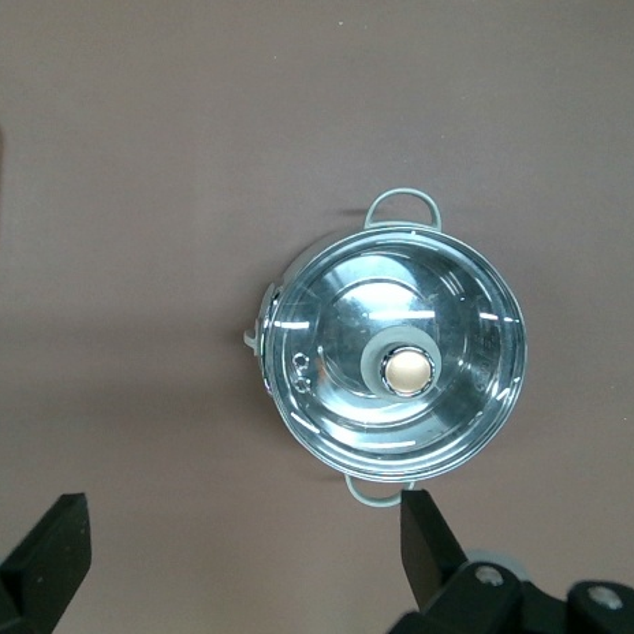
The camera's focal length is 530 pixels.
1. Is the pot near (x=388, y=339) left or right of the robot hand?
Right
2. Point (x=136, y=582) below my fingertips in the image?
Yes
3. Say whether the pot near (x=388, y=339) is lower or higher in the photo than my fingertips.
Higher
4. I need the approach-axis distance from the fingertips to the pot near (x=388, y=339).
~0.28 meters
